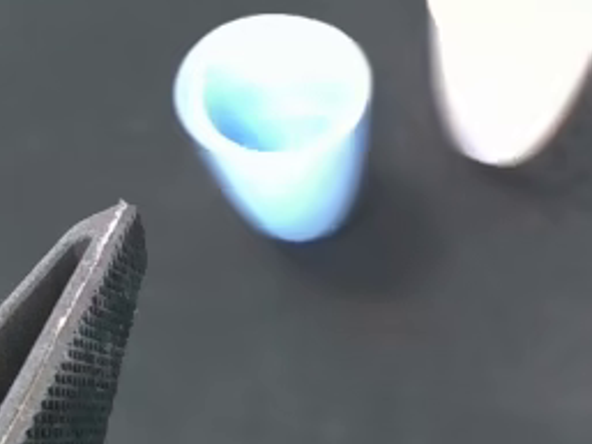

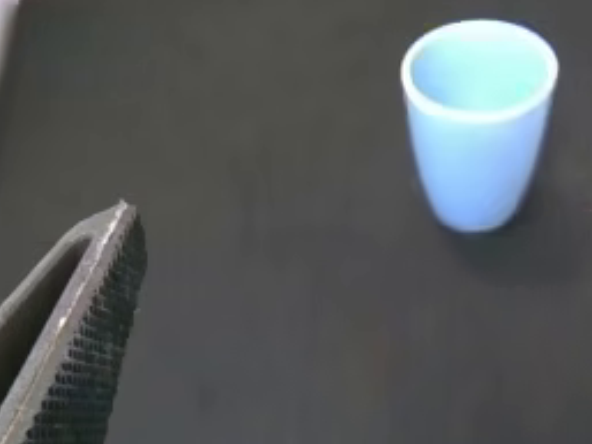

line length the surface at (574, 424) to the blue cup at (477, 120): 15.6 centimetres
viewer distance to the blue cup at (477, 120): 35.7 centimetres
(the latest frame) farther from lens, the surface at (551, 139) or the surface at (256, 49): The surface at (256, 49)
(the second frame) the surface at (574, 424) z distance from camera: 35.0 centimetres
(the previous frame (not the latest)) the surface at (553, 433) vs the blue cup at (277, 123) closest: The surface at (553, 433)
